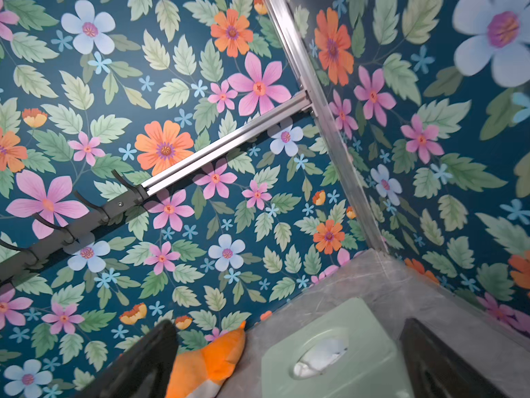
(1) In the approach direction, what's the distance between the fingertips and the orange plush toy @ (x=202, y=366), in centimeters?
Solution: 19.1 cm
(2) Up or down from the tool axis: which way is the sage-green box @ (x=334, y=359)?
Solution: Down
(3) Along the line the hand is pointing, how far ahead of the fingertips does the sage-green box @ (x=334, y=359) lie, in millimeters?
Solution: 109 mm
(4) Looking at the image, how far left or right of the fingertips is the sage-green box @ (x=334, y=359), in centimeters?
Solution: Right by 6.6 cm
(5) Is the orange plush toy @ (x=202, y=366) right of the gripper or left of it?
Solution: Left
